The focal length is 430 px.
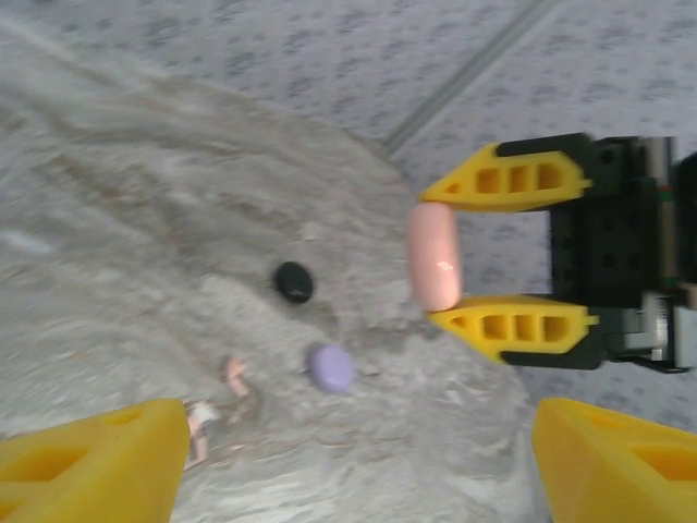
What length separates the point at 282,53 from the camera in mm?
618

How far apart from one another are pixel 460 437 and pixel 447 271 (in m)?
0.44

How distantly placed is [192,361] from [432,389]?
1.067ft

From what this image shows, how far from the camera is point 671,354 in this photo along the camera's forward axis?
0.564ft

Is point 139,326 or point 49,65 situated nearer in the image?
point 139,326

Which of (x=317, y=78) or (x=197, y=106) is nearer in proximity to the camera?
(x=197, y=106)

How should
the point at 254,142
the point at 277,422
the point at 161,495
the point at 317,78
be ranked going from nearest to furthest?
the point at 161,495, the point at 277,422, the point at 254,142, the point at 317,78

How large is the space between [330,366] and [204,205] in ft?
0.70

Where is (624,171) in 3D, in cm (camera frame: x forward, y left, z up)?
(17.7, -11.3, 3.8)

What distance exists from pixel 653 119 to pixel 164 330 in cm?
77.3

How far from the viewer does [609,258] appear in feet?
0.61

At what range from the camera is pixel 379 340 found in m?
0.53

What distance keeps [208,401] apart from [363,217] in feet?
1.33

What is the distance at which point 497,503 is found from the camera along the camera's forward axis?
0.52 m

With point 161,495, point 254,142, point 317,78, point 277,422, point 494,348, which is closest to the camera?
point 161,495

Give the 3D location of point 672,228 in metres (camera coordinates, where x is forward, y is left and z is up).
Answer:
(0.169, -0.127, 0.014)

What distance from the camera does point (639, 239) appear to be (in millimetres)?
169

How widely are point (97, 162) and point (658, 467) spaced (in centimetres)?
44.2

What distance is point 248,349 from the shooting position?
0.39m

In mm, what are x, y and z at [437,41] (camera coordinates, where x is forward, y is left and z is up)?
(748, -147, 388)

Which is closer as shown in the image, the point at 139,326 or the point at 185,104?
the point at 139,326

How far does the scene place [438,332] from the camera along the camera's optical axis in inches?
25.39

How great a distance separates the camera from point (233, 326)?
0.39 m
